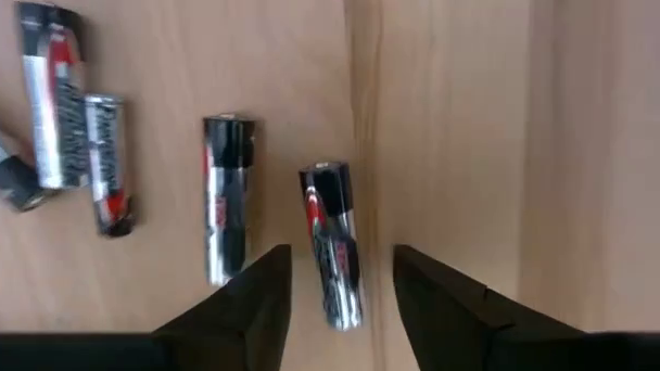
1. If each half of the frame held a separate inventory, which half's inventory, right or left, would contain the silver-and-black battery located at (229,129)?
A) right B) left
B
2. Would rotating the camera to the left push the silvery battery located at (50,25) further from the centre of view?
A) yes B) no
B
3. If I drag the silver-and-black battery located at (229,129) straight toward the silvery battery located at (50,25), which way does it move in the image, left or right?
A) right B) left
B
